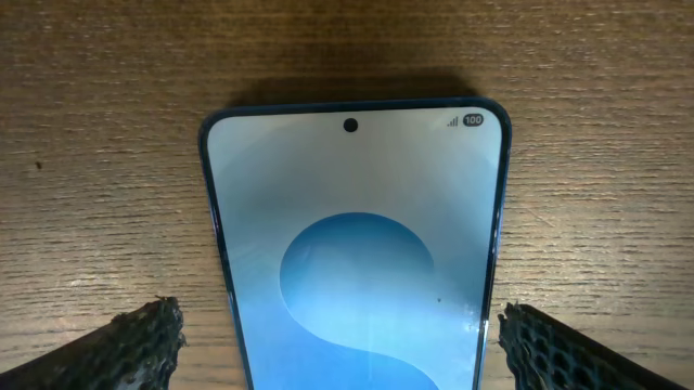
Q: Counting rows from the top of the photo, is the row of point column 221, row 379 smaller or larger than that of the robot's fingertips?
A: Larger.
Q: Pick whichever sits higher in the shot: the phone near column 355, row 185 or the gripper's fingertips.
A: The phone near column 355, row 185.
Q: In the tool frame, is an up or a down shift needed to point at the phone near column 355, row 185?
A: Up.
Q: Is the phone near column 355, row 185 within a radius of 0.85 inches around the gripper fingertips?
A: No.
